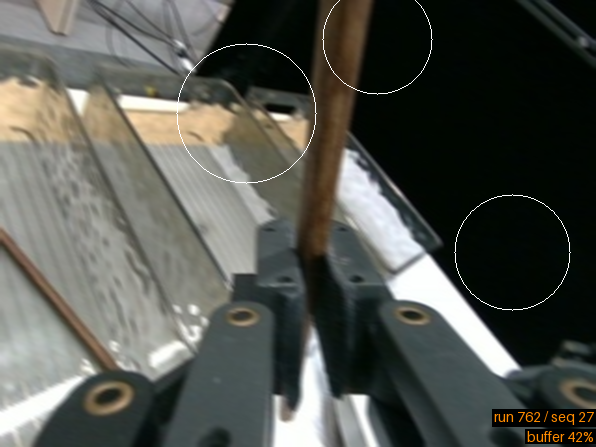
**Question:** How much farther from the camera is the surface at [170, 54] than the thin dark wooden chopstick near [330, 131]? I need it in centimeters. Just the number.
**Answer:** 173.1

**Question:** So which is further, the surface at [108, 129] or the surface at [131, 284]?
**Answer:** surface at [108, 129]

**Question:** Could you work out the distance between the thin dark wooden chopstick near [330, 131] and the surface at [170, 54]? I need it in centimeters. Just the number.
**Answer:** 198.1

